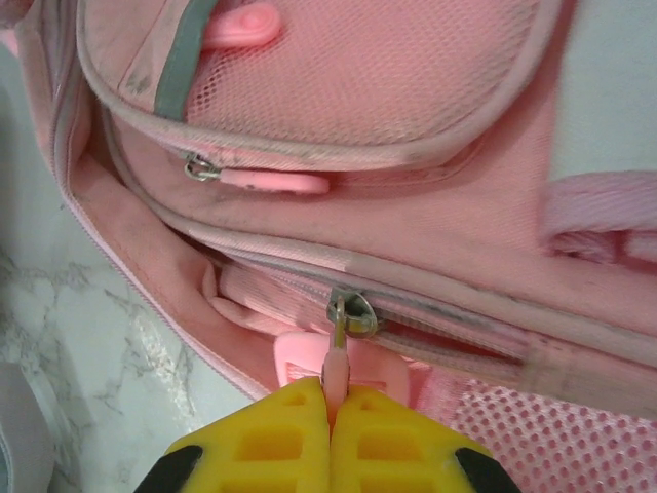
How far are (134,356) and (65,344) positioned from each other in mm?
42

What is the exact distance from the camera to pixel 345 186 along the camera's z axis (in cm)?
10.7

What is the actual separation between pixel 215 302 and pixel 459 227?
0.08m

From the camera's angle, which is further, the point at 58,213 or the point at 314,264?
the point at 58,213

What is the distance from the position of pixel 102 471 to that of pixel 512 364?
7.77 inches

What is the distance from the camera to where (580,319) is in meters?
0.09

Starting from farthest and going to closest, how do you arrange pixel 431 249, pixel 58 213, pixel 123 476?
pixel 58 213
pixel 123 476
pixel 431 249

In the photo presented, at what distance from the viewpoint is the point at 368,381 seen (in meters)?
0.10

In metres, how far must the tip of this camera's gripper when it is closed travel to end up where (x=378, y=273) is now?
0.03

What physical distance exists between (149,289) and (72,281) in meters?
0.12

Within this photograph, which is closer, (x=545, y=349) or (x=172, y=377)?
(x=545, y=349)

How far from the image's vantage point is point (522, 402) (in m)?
0.11

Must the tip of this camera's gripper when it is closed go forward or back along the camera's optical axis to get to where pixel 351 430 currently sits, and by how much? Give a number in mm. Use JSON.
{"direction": "back", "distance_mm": 24}

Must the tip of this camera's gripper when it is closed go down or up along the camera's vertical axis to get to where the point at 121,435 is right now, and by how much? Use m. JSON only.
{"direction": "down", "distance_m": 0.054}

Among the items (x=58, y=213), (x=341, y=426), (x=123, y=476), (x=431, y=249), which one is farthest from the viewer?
(x=58, y=213)

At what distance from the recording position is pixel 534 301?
0.289 ft

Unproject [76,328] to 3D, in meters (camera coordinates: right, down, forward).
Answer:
(-0.131, 0.041, 0.208)

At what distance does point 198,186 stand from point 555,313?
3.88 inches

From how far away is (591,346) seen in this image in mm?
84

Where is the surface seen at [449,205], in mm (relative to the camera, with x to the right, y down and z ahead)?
(30, -11, 100)

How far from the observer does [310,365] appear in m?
0.11

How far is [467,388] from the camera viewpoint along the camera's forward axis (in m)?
0.11

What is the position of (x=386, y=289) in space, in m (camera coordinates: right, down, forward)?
(0.014, 0.009, 0.096)

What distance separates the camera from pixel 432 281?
93 mm

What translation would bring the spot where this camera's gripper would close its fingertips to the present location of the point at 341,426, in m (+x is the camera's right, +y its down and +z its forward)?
(0.002, -0.005, -0.023)

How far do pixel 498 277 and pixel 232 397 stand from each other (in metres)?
0.14

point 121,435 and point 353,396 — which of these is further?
point 121,435
